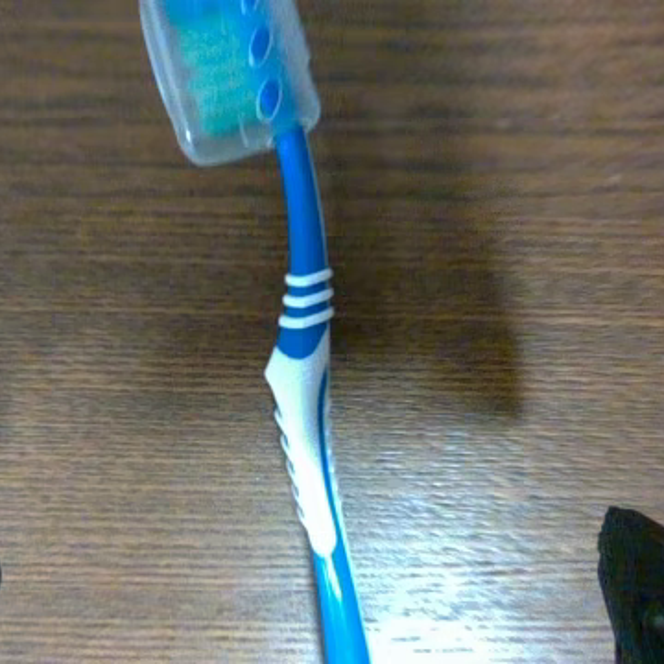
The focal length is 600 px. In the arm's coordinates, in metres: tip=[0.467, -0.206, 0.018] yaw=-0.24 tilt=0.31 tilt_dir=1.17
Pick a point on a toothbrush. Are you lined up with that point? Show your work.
Toothbrush: at (227, 48)
Where the gripper would land: (275, 490)
Offset right in the picture ≈ -0.008 m
Offset up in the picture ≈ 0.078 m
Picture right, in the arm's axes = (cos(yaw), sin(yaw)) = (cos(-0.24), sin(-0.24)) = (0.971, -0.238)
Picture up, in the arm's axes = (-sin(yaw), cos(yaw)) = (0.238, 0.971)
Move = offset right × picture right + offset up × picture up = -0.008 × (0.971, -0.238) + 0.078 × (0.238, 0.971) = (0.011, 0.078) m
Target = tip + move = (0.467, -0.206) + (0.011, 0.078) = (0.478, -0.128) m
Distance to move = √(0.011² + 0.078²) = 0.079 m
Lined up (within 0.02 m)? 0.079 ≥ 0.02, so no
